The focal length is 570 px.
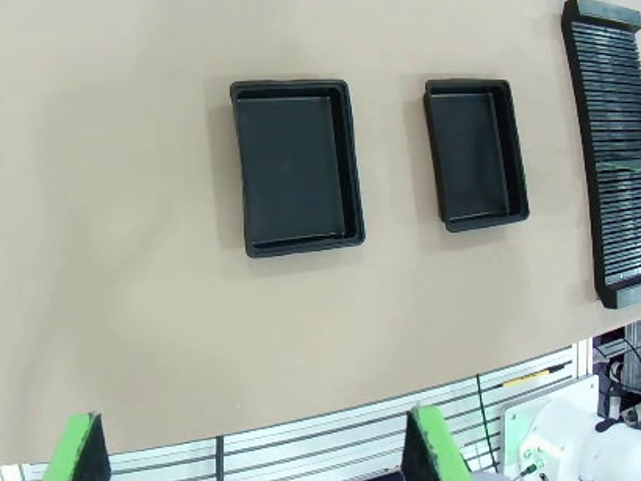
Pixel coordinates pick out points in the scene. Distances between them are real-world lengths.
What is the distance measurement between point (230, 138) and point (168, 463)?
44.8cm

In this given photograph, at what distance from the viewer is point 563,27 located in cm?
79.6

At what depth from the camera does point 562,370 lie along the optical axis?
973 mm

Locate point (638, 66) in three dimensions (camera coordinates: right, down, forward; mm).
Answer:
(560, -299, 841)

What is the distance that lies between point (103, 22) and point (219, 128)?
0.178 meters

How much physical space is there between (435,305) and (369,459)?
294 millimetres

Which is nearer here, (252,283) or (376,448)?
(252,283)

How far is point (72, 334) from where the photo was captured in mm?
548

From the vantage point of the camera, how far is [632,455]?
29.12 inches

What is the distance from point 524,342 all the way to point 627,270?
23.4 cm

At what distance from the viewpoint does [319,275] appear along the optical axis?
0.650 meters

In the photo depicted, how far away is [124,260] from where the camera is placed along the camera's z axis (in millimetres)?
569

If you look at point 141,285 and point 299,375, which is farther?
point 299,375

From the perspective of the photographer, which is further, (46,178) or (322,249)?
(322,249)

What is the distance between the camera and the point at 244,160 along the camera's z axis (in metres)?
0.585

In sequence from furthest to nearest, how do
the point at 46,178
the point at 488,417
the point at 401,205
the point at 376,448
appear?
the point at 488,417 → the point at 376,448 → the point at 401,205 → the point at 46,178

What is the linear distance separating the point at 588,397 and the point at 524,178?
52.6cm

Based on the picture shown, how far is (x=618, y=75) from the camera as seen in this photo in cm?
81.8

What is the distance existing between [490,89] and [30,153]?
1.902 ft

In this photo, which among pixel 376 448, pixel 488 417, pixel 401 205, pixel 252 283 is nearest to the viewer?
pixel 252 283

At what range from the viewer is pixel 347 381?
666 mm

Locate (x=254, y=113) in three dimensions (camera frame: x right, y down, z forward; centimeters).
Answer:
(-7.3, -14.3, 61.9)

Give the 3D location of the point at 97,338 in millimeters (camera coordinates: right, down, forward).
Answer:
(-235, 104, 558)
